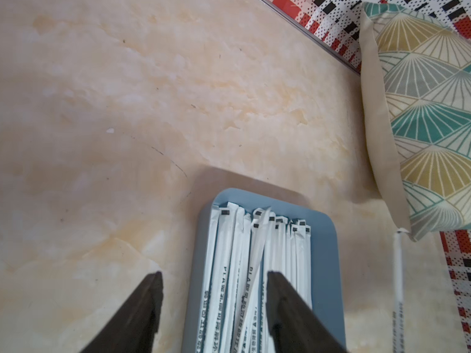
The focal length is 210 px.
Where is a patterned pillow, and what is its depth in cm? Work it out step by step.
Pixel: (434, 84)
Edge pixels: (432, 17), (432, 231)
Span in the image = 231 - 17 = 214 px
Actual span ≈ 34.1 cm
Depth = focal length · actual span / span in the image = 210 · 34.1 / 214 = 33.5 cm
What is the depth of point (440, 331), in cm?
41.6
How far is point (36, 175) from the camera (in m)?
0.163
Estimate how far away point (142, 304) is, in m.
0.077
